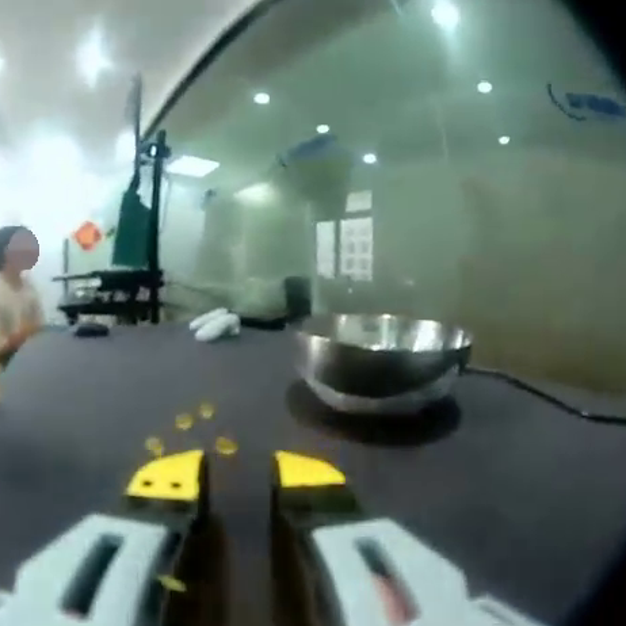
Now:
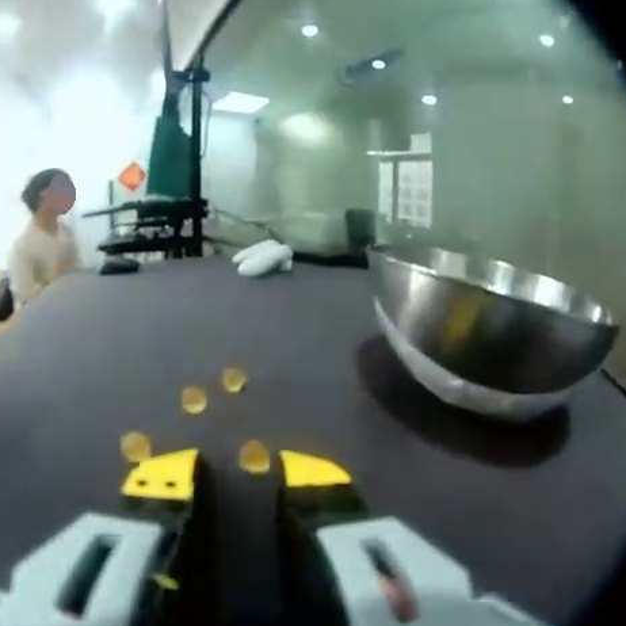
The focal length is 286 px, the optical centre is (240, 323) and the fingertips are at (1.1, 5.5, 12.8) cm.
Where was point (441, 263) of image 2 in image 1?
[339, 327]
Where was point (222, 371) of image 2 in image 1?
[196, 407]
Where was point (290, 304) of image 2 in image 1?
[239, 361]
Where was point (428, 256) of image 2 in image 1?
[331, 323]
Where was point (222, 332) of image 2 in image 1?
[190, 384]
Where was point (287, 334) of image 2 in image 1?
[238, 383]
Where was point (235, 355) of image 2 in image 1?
[198, 397]
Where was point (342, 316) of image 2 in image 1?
[278, 367]
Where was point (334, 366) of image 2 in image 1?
[273, 401]
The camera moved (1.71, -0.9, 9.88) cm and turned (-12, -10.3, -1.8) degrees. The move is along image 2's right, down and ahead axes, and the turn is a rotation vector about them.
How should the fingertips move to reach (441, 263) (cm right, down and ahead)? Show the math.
In image 1: (339, 327)
Lens distortion: too large to triangulate
Estimated depth: about 20.5 cm
Right of the camera: about 17.9 cm
Down from the camera: about -5.3 cm
From the fingertips = (right, down, depth) - fingertips = (17.9, -5.3, 20.5) - (1.1, 5.5, 12.8) = (16.8, -10.8, 7.7) cm
If I closed now, would that point be between the fingertips? no
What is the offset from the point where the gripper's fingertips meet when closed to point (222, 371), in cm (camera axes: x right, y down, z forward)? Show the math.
In image 1: (196, 407)
Lens distortion: too large to triangulate
Estimated depth: about 20.6 cm
Right of the camera = (x - centre x) * depth / focal length = (222 - 240) * 20.6 / 286 = -1.3 cm
Down from the camera = (y - centre y) * depth / focal length = (371 - 323) * 20.6 / 286 = 3.5 cm
From the fingertips = (right, down, depth) - fingertips = (-1.3, 3.5, 20.6) - (1.1, 5.5, 12.8) = (-2.4, -2.0, 7.8) cm
If I closed now, would that point be between the fingertips? no
